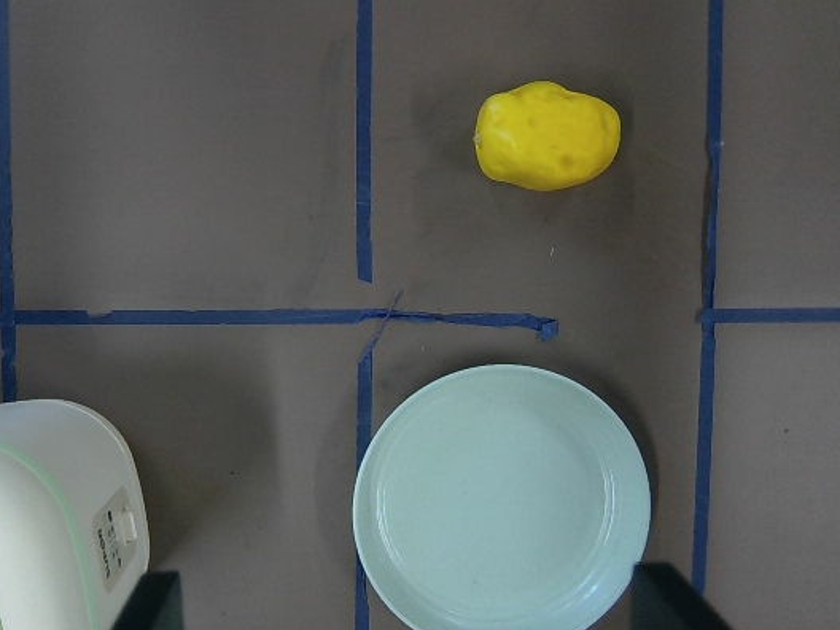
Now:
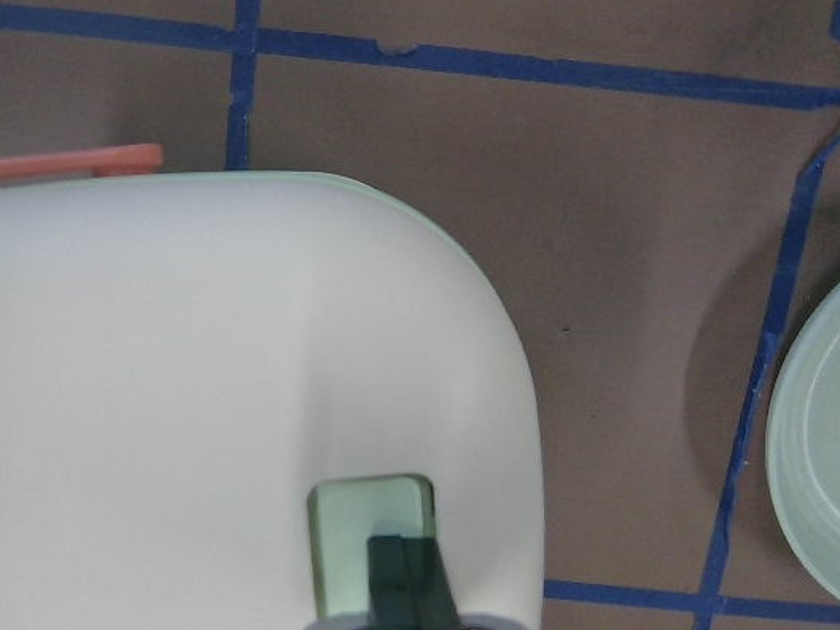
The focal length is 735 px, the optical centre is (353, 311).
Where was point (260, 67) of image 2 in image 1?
[18, 333]
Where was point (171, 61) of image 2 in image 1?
out of view
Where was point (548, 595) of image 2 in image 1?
out of view
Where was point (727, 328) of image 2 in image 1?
[335, 461]
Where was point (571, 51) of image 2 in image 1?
[204, 305]
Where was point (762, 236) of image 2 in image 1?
[344, 401]
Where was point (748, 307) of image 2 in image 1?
[345, 447]
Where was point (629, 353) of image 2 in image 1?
[275, 484]
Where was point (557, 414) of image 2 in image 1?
[236, 529]
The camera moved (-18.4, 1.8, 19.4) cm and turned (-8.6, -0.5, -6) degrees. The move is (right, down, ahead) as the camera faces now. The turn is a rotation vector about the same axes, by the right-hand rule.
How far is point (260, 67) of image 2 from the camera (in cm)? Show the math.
Same point in image 1: (18, 333)
Lens distortion: small
Corrected for the turn = (18, 333) rotated by (8.6, 0.5, 6) degrees = (28, 187)
Parallax in x = 28 − 260 = -232 px
Pixels from centre = 28 − 353 = -325 px
Depth = (focal length × move right − pixels from centre × move ahead) ÷ parallax = (735 × (-18.4) − (-325) × 19.4) ÷ (-232) = (-13524 − (-6305)) ÷ (-232) = -7219 ÷ (-232) = 31.1 cm
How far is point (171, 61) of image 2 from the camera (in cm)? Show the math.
Same point in image 1: out of view, so can't triangulate
Depth by eye ≈ 30.6 cm
